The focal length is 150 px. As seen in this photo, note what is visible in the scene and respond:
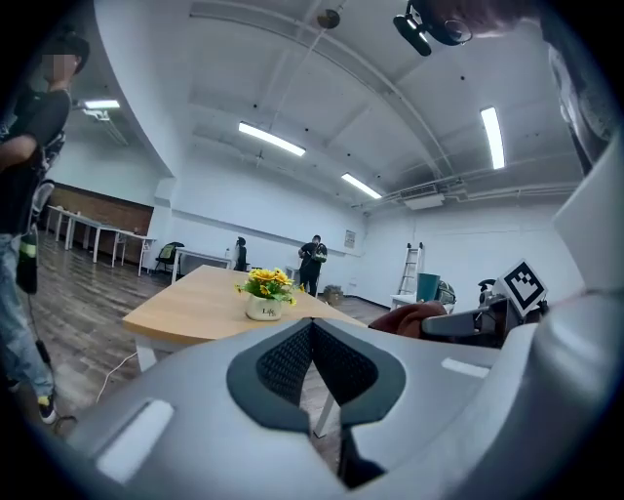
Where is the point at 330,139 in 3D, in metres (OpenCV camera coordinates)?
(0.375, -2.239, 2.657)

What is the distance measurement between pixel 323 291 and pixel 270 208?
2.845 meters

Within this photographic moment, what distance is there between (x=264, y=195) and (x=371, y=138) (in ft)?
9.044

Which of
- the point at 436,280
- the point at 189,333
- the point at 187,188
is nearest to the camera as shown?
the point at 189,333

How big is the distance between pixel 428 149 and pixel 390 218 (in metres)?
2.483

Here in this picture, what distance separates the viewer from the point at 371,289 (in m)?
4.334

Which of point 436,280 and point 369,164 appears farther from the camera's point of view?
point 369,164

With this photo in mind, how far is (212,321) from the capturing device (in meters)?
0.348

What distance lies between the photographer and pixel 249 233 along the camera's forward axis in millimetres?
3427

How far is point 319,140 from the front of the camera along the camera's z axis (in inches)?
106.87

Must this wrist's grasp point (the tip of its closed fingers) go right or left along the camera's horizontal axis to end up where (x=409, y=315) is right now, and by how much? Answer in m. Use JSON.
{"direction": "right", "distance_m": 0.149}

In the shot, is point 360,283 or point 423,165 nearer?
point 423,165

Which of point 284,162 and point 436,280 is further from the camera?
point 284,162

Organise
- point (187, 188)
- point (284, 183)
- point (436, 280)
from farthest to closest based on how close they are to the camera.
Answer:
point (284, 183) → point (187, 188) → point (436, 280)

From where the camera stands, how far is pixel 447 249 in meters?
2.793

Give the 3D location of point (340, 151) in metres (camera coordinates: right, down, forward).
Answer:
(0.651, -2.149, 2.970)

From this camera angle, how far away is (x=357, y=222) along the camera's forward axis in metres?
5.007

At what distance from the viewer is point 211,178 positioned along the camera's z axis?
286.2 cm

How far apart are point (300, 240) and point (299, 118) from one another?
112.35 inches

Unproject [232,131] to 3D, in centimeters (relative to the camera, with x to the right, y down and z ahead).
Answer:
(-169.3, -245.7, 243.0)

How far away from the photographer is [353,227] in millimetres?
4916

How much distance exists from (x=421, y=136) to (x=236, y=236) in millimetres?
4451

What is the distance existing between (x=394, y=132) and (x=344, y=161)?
4.069ft

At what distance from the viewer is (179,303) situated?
37.8cm

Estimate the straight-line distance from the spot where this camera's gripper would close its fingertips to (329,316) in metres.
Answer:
0.592

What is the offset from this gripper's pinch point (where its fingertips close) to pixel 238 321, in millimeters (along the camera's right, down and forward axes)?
(-236, 180, 290)

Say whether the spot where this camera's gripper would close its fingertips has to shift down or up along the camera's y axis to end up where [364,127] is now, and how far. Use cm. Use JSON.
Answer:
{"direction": "up", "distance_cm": 226.9}
